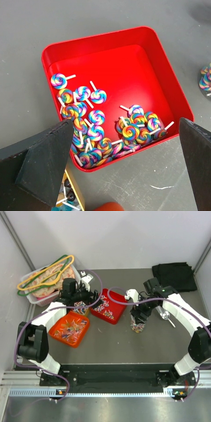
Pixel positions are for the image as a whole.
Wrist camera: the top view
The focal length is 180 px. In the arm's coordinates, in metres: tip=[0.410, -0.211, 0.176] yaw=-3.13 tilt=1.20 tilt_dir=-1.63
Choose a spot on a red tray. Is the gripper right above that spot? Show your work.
Red tray: at (113, 62)
Where the gripper would land: (110, 140)
Offset right in the picture ≈ 0.003 m
Offset up in the picture ≈ 0.138 m
Picture right, in the arm's axes = (cos(yaw), sin(yaw)) = (cos(-3.13), sin(-3.13)) = (-1.000, -0.012)
Picture up, in the arm's axes = (-sin(yaw), cos(yaw)) = (0.012, -1.000)
Move = offset right × picture right + offset up × picture up = 0.003 × (-1.000, -0.012) + 0.138 × (0.012, -1.000) = (-0.001, -0.138) m
Target = tip + move = (0.410, -0.211) + (-0.001, -0.138) = (0.409, -0.349) m
Distance to move = √((-0.001)² + (-0.138)²) = 0.138 m
Lined up (within 0.02 m)? 0.138 ≥ 0.02, so no
